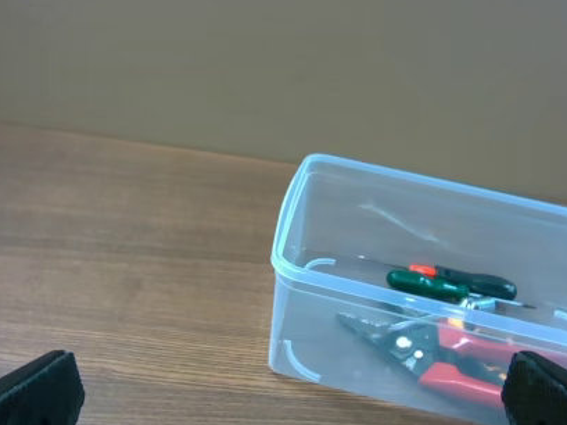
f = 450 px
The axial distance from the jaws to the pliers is 15 centimetres.
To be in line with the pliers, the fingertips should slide 10 centimetres to the right.
